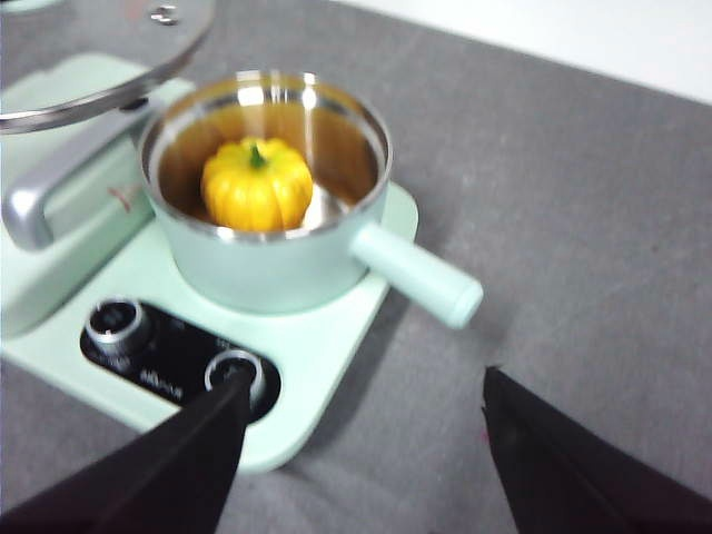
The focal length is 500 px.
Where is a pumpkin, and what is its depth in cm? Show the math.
Location: (257, 184)
Edges: (201, 184), (313, 184)
Apparent size = 313 - 201 = 112 px
True size ≈ 7.7 cm
Distance = focal length × true size / apparent size = 500 × 7.7 / 112 = 34.4 cm
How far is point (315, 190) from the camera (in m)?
0.382
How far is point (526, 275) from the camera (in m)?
0.448
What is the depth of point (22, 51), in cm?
60.3
